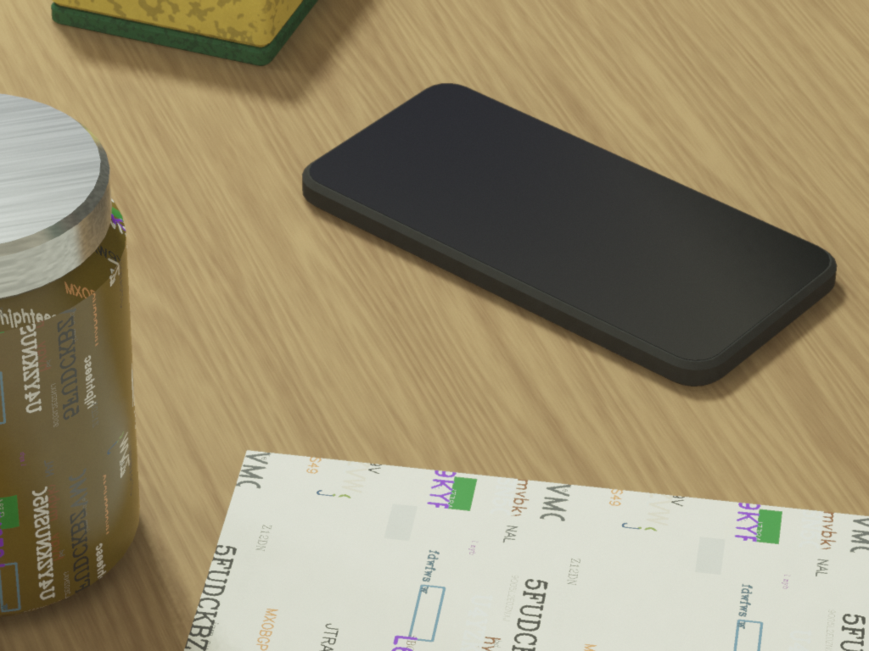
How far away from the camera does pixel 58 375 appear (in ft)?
2.505

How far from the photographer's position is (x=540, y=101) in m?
0.988

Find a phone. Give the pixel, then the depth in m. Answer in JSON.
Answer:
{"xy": [572, 232], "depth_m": 0.921}

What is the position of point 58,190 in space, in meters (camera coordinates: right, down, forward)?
(-0.084, -0.030, 0.758)

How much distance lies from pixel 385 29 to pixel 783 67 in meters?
0.119

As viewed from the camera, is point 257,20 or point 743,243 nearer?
point 743,243

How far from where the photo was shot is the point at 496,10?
1.028m

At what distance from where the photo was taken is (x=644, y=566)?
82.2 cm

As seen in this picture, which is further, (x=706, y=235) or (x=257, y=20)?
(x=257, y=20)

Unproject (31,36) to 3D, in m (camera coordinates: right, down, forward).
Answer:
(-0.120, -0.086, 1.013)

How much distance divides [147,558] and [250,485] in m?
0.037

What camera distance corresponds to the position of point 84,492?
2.587 feet

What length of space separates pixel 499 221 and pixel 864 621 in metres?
0.175

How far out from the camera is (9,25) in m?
1.018

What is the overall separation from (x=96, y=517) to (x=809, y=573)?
0.172m

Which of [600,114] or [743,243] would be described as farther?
[600,114]

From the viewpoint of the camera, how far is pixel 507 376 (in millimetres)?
883

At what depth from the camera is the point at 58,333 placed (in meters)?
0.757
